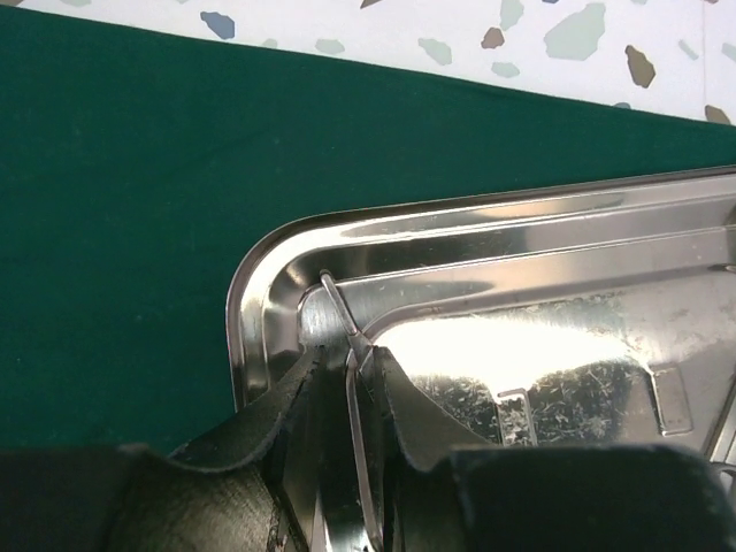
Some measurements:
Q1. What's the forward offset of the shiny steel tray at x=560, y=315 from the fingertips along the tool axis? Tell me briefly.
A1. 1.9cm in the pointing direction.

Q2. What's the sideways correction so the jaws line up with the shiny steel tray? Reply in plain English.
A2. 7.6cm to the right to line up with the shiny steel tray.

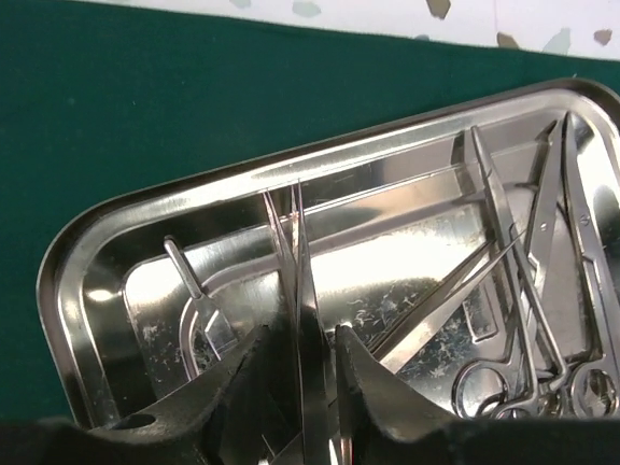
Q3. What's the forward offset of the matte green cloth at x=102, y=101 from the fingertips along the tool axis? Tell me briefly.
A3. 6.5cm in the pointing direction.

Q4. What's the sideways correction so the jaws line up with the steel tray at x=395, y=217? Reply in plain English.
A4. 3.6cm to the right to line up with the steel tray.

